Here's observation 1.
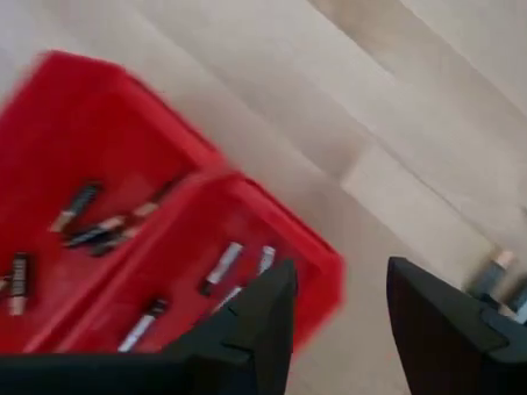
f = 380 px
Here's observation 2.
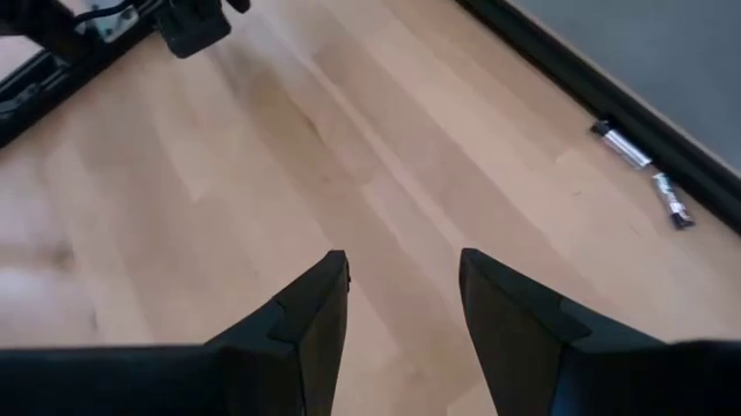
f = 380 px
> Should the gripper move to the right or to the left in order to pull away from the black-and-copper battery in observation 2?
left
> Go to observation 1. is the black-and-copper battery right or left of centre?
left
